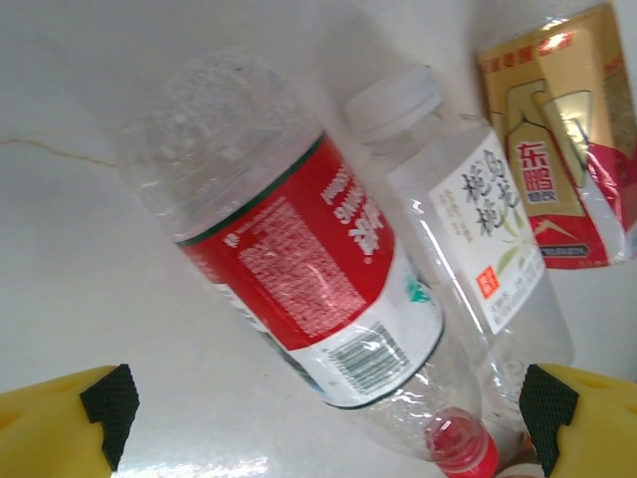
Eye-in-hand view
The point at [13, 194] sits 12.7 cm from the camera.
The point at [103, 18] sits 13.6 cm from the camera.
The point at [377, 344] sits 13.7 cm from the camera.
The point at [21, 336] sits 13.1 cm from the camera.
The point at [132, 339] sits 15.0 cm from the camera.
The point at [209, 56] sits 15.5 cm from the camera.
